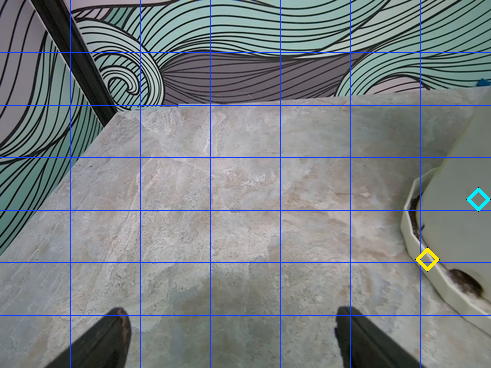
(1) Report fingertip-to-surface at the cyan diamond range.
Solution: 163 mm
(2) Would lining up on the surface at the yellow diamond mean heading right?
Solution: Yes
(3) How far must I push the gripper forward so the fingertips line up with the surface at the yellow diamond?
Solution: 63 mm
